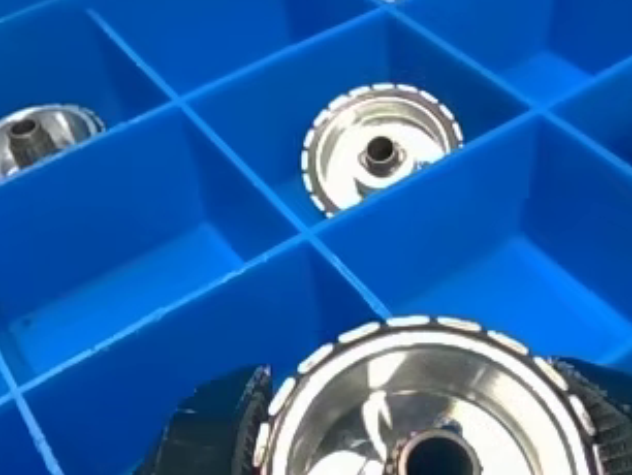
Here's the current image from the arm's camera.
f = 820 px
camera-to-pixel (393, 325) distance: 3.5 inches
pixel (581, 191) depth: 6.3 inches
measured depth of pixel (498, 269): 6.9 inches
depth reading for pixel (494, 370): 3.4 inches
